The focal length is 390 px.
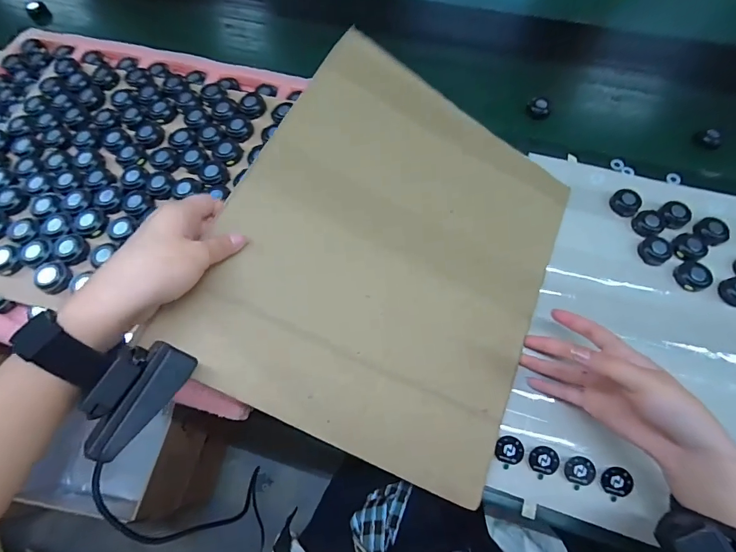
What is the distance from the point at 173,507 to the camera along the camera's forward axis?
791mm

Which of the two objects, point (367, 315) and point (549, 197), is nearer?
point (367, 315)

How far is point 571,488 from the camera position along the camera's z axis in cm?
32.7

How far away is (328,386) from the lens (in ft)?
0.997

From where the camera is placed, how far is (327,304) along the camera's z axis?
318 millimetres

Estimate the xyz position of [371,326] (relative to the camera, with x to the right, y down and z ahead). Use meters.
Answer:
(0.003, 0.043, 0.327)

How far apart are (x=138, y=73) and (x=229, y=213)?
1.024 feet

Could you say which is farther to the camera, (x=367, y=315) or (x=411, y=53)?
(x=411, y=53)

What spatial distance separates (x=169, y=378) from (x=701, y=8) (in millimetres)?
1357

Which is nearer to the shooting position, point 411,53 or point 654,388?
point 654,388

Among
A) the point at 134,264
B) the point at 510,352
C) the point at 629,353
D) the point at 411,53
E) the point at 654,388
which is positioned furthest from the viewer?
the point at 411,53

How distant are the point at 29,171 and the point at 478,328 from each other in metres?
0.499

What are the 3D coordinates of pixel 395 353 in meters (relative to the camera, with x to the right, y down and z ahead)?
(0.023, 0.066, 0.328)

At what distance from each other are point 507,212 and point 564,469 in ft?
0.797

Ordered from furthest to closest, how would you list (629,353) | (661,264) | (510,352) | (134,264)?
(661,264) > (510,352) > (629,353) > (134,264)

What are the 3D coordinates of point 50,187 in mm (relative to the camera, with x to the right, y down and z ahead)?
(-330, -92, 402)

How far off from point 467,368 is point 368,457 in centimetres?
11.5

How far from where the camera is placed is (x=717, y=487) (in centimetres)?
25.6

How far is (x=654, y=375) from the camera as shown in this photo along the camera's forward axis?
275mm

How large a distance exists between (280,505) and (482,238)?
0.947m

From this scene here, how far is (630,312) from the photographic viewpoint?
0.389 m

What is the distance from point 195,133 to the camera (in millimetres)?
421

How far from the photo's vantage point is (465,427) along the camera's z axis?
0.327 metres
